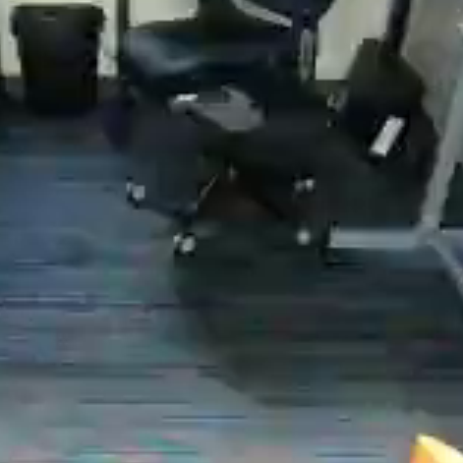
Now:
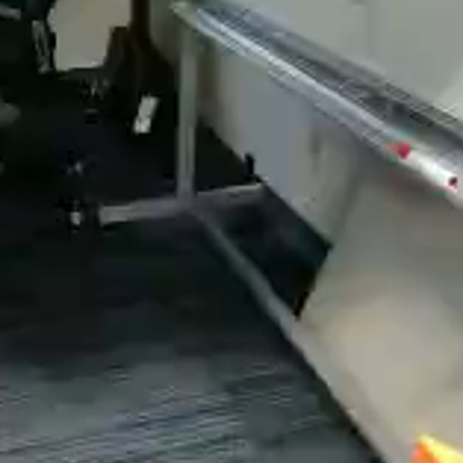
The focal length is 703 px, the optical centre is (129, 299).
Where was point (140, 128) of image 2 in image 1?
[377, 150]
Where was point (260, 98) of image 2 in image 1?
out of view
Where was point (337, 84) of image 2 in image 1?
out of view
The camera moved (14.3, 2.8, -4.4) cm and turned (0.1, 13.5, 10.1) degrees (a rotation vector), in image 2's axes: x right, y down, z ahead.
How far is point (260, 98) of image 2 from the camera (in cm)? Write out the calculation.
Same point in image 1: out of view, so can't triangulate
Depth by eye ~ 218.3 cm
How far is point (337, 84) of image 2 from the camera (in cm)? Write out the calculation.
Same point in image 1: out of view, so can't triangulate
Depth by eye ~ 122.5 cm
